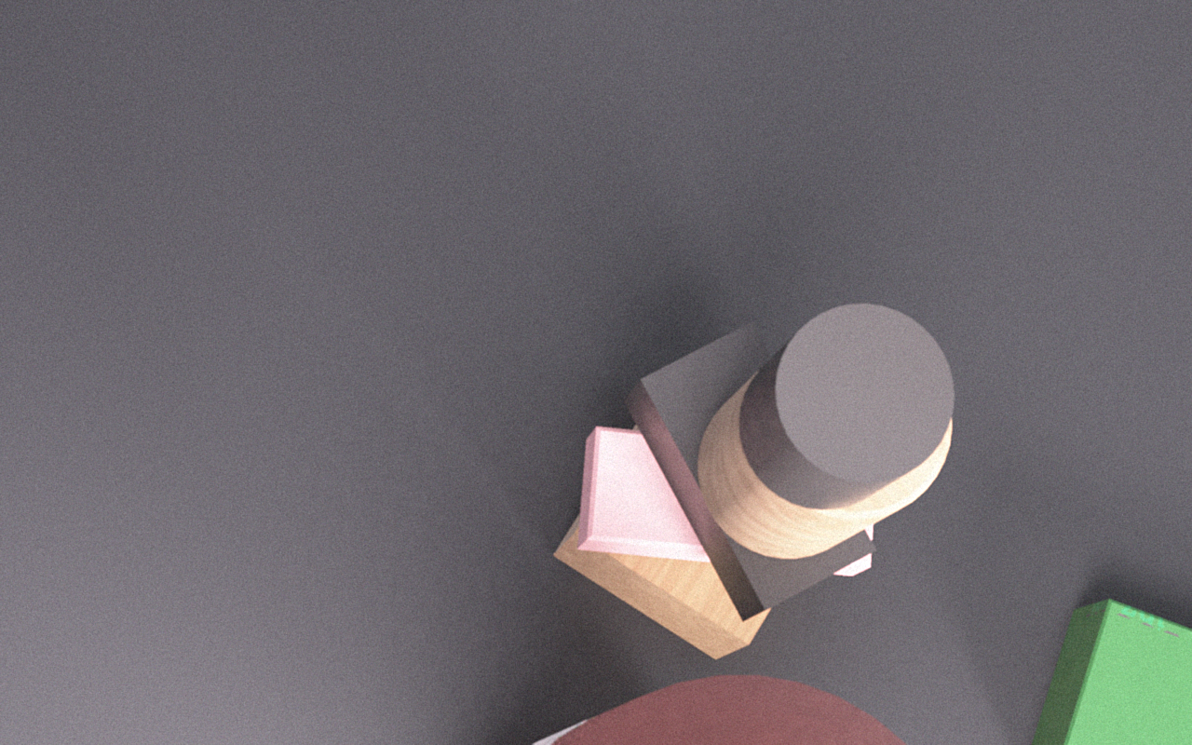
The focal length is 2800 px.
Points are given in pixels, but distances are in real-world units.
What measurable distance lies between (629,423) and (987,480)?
0.328 ft

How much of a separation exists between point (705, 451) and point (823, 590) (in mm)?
130

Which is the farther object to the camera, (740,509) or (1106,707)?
(1106,707)

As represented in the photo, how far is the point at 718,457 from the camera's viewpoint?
62.2 centimetres

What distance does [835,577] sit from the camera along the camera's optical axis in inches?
29.91

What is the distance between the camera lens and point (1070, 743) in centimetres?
72.4

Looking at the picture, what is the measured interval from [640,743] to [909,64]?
336 millimetres

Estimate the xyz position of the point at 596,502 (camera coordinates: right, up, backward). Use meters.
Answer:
(0.000, -0.031, -0.679)

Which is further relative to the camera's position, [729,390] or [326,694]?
[326,694]

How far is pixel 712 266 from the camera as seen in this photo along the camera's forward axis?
77.1 centimetres

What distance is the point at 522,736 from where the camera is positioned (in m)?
0.742

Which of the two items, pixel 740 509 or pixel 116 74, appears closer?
pixel 740 509

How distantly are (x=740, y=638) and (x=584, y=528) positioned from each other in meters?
0.050

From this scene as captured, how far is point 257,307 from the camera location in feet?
2.472

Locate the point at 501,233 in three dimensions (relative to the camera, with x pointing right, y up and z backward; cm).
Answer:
(-2.6, 3.8, -76.5)

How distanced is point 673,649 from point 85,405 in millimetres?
170

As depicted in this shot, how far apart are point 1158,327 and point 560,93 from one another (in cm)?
17.9

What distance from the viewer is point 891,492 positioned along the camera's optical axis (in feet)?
1.893

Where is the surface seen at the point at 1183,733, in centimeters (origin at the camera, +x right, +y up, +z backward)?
(15.3, -9.4, -72.9)

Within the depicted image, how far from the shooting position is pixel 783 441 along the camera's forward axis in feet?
1.768

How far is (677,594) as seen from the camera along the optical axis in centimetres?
70.1
